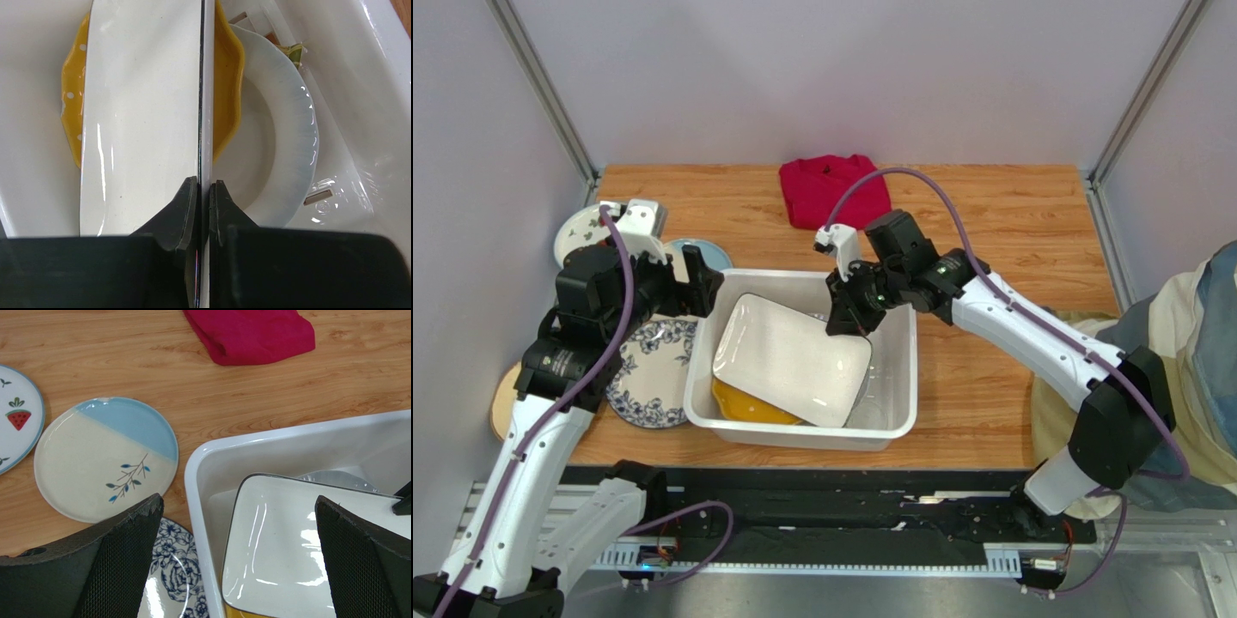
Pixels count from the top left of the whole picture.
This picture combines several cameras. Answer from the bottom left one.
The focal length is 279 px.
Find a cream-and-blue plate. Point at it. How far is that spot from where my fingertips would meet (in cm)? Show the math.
Where the fingertips would meet: at (237, 502), depth ≈ 14.9 cm
Cream-and-blue plate: at (103, 457), depth ≈ 42.9 cm
Forward = object depth − fingertip depth = 42.9 − 14.9 = 28.0 cm
Right of the fingertips ≈ -21.0 cm
Down from the fingertips ≈ -3.3 cm
Straight-line distance = √(forward² + right² + down²) = √(28.0² + (-21.0)² + (-3.3)²) = 35.2 cm
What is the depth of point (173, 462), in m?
0.442
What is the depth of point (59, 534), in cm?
38.9
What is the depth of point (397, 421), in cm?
34.8
